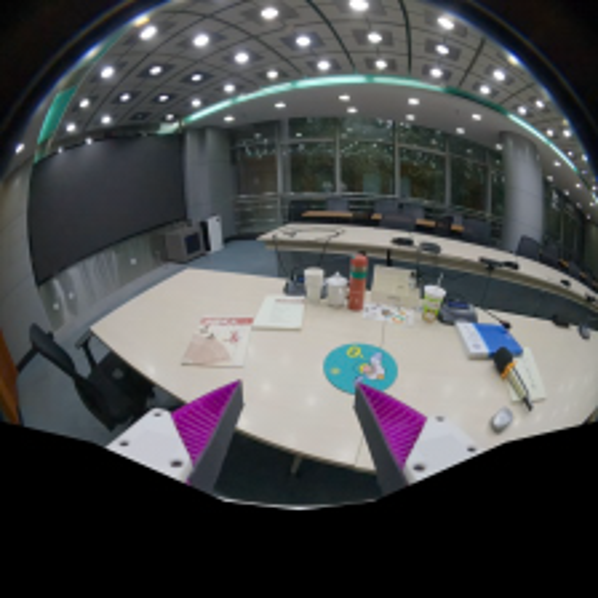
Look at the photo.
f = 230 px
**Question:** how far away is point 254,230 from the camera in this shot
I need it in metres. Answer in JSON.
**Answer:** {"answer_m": 5.77}

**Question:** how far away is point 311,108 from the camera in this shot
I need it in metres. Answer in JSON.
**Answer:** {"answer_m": 3.44}

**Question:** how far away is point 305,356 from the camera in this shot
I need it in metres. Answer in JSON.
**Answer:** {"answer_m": 0.71}

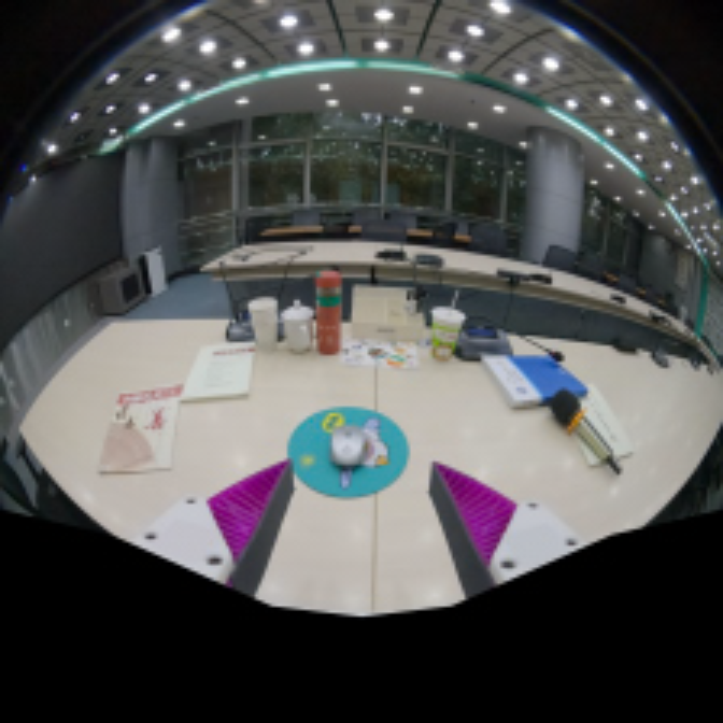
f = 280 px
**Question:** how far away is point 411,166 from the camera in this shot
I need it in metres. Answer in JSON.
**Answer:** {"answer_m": 4.32}

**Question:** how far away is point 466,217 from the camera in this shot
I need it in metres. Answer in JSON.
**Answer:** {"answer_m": 4.89}

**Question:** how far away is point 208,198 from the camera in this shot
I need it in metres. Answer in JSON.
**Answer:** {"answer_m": 4.06}

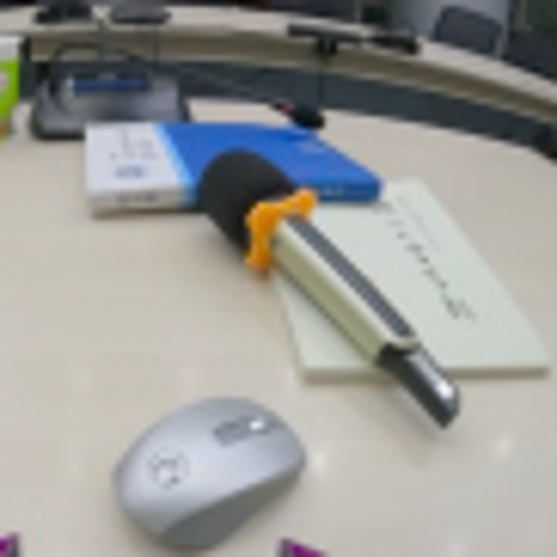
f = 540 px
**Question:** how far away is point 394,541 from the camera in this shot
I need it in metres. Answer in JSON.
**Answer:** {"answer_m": 0.25}

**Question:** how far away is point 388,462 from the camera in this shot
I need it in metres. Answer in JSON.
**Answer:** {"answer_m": 0.29}

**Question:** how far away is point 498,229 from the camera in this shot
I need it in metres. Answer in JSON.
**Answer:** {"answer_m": 0.61}

